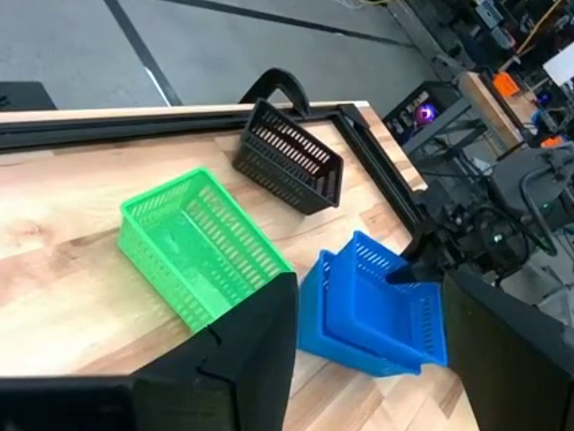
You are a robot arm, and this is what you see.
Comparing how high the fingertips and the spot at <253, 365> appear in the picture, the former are higher.
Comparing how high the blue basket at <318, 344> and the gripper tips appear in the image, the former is lower.
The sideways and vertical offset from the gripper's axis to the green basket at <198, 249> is 151 millimetres left and 136 millimetres down.
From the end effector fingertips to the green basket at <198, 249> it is 385 millimetres.
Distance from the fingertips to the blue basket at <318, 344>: 370 millimetres.
